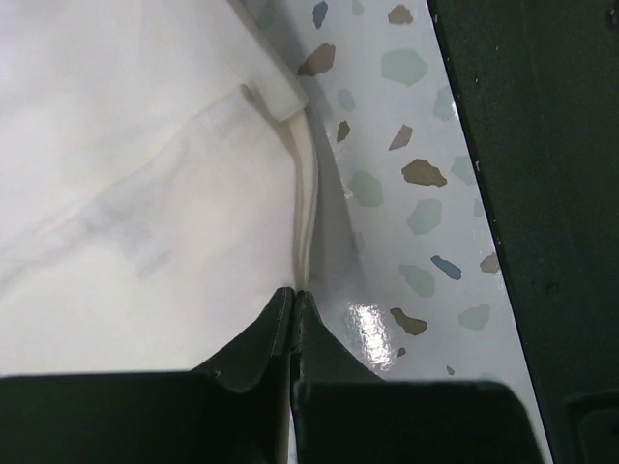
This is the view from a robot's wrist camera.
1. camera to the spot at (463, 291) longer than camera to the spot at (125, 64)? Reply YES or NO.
NO
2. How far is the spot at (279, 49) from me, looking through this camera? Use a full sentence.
In camera coordinates, the spot at (279, 49) has a depth of 18.5 cm.
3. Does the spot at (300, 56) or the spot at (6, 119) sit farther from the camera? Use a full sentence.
Between the spot at (300, 56) and the spot at (6, 119), the greater distance from the camera belongs to the spot at (6, 119).
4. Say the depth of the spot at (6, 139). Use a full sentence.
Judging by eye, the spot at (6, 139) is 23.9 cm from the camera.
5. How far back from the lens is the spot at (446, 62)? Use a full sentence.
The range from the camera to the spot at (446, 62) is 16.6 cm.
